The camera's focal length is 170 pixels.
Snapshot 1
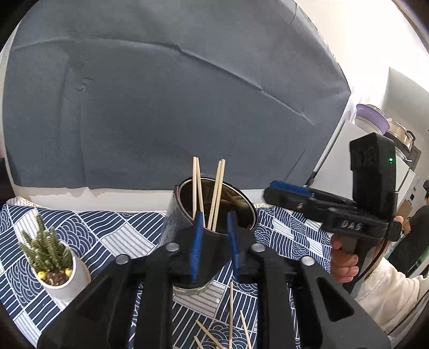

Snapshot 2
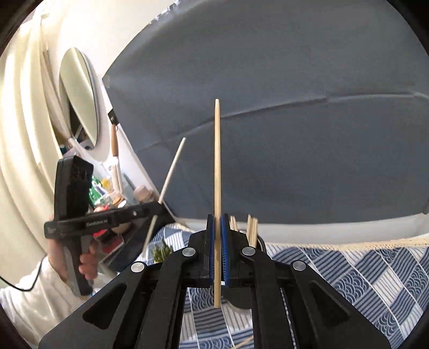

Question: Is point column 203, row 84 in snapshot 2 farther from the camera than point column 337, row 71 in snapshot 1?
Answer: no

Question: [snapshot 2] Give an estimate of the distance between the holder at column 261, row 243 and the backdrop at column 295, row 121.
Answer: 21.3 cm

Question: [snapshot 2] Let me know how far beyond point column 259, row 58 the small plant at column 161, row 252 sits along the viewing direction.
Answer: 14.2 cm

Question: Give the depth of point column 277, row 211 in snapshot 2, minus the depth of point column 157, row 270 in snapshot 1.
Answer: 33.6 cm

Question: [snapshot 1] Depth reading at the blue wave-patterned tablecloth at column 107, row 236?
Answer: 23.3 cm

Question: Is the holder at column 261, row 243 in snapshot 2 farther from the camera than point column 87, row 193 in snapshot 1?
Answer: no

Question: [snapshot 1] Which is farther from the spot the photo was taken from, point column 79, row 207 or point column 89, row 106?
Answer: point column 79, row 207

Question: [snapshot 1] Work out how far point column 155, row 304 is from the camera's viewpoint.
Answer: 4.3 cm

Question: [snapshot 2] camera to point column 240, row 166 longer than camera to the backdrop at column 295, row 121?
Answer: yes

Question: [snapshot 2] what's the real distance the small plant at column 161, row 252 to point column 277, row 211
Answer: 30.8 cm

